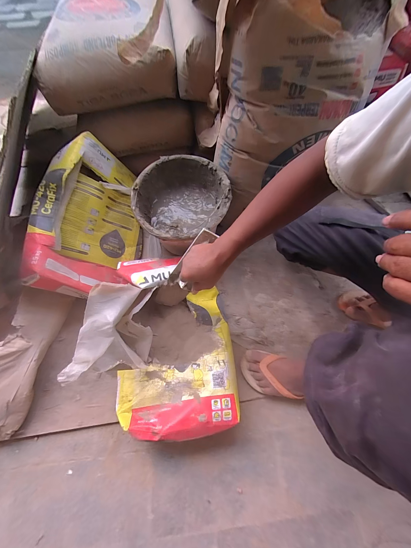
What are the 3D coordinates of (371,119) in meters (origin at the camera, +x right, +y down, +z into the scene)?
(0.177, -0.164, 0.228)

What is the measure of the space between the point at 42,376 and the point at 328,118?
3.066 ft

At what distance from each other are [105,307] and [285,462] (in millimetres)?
545

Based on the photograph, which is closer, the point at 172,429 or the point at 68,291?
the point at 172,429

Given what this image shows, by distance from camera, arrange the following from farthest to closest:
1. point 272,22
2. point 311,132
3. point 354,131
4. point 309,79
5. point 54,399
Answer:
1. point 54,399
2. point 311,132
3. point 309,79
4. point 272,22
5. point 354,131

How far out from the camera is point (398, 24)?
0.42m

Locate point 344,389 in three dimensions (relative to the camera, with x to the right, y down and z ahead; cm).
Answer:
(12.6, 10.4, 19.4)

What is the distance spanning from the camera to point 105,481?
19.09 inches

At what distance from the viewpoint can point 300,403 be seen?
0.54m

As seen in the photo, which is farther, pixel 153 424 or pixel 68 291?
pixel 68 291

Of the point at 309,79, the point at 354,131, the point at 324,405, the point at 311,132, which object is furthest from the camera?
the point at 311,132

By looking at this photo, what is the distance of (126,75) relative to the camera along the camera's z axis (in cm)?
55.7

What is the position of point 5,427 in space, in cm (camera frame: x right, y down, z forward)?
(-44.7, 34.4, 48.1)

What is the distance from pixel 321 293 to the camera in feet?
2.19

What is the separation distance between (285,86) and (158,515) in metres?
0.94

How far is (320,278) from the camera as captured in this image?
0.69 meters

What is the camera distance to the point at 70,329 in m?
0.61

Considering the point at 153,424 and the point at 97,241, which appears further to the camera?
the point at 97,241

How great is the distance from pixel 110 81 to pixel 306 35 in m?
0.47

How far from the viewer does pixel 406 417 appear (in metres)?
0.16

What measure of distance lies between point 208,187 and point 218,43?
12.48 inches

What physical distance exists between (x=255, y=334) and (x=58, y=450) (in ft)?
1.83

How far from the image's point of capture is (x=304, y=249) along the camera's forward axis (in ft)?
1.73
